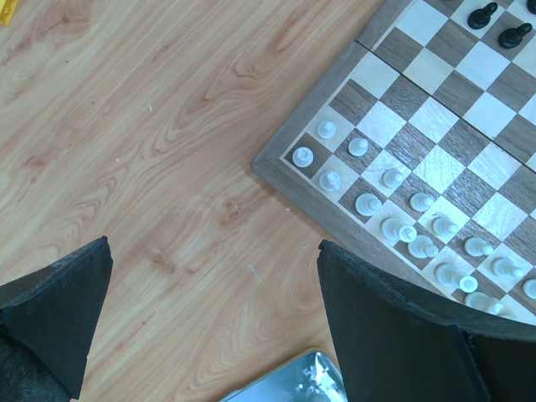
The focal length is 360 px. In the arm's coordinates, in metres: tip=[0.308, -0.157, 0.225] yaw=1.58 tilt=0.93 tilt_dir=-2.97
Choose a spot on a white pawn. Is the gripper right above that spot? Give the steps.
White pawn: at (478, 249)
Going straight down, the gripper lands at: (260, 227)
Offset right in the image ~ 0.181 m
Offset up in the image ~ -0.013 m
Image right, in the arm's axes = (cos(yaw), sin(yaw)) = (cos(1.58), sin(1.58)) = (-0.009, 1.000)
Image up, in the arm's axes = (-sin(yaw), cos(yaw)) = (-1.000, -0.009)
Move = offset right * image right + offset up * image up = 0.181 * (-0.009, 1.000) + (-0.013) * (-1.000, -0.009) = (0.011, 0.181) m
New position = tip + move = (0.308, -0.157) + (0.011, 0.181) = (0.319, 0.024) m
Distance to move = sqrt(0.011**2 + 0.181**2) = 0.181 m
Lined up (within 0.02 m)? 0.181 >= 0.02, so no
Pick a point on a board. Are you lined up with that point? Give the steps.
Board: at (473, 159)
Going straight down, the gripper lands at: (260, 227)
Offset right in the image ~ 0.180 m
Offset up in the image ~ 0.061 m
Image right, in the arm's axes = (cos(yaw), sin(yaw)) = (cos(1.58), sin(1.58)) = (-0.009, 1.000)
Image up, in the arm's axes = (-sin(yaw), cos(yaw)) = (-1.000, -0.009)
Move = offset right * image right + offset up * image up = 0.180 * (-0.009, 1.000) + 0.061 * (-1.000, -0.009) = (-0.063, 0.179) m
New position = tip + move = (0.308, -0.157) + (-0.063, 0.179) = (0.245, 0.022) m
Distance to move = sqrt((-0.063)**2 + 0.179**2) = 0.190 m
Lined up (within 0.02 m)? 0.190 >= 0.02, so no
